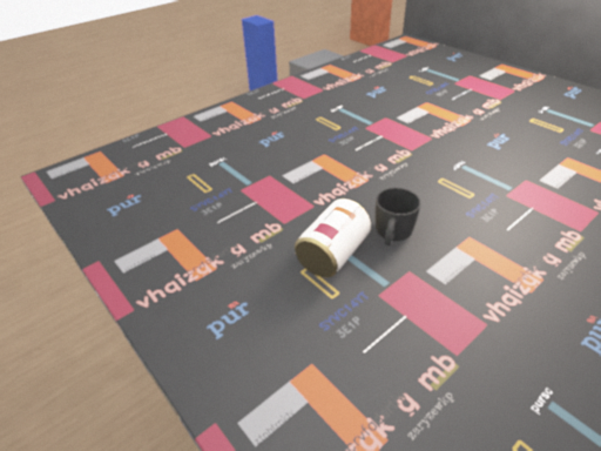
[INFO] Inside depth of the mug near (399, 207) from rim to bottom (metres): 0.055
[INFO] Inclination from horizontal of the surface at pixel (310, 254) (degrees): 90
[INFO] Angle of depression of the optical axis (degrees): 41
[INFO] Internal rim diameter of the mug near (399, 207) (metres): 0.066
